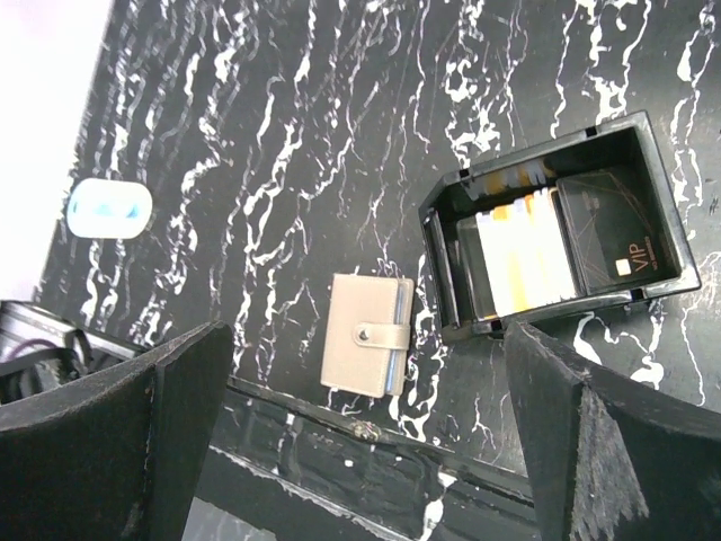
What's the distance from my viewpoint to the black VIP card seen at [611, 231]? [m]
0.348 metres.
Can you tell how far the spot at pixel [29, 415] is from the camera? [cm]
Approximately 8.2 centimetres.
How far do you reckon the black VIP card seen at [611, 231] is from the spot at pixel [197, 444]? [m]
It's about 0.326 metres.
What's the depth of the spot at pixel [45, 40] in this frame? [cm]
Roughly 70.6 centimetres from the viewpoint.
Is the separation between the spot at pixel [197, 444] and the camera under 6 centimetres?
no
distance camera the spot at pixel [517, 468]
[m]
About 0.376 metres.
